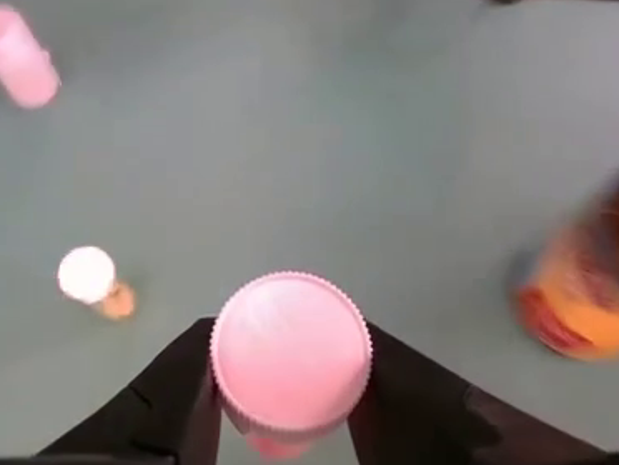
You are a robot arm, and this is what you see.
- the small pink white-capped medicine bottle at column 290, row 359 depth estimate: 3.4 in
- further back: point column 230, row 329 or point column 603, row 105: Point column 603, row 105
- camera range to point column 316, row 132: 14.2 in
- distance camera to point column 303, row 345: 3.5 in
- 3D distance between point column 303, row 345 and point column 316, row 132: 11.2 in
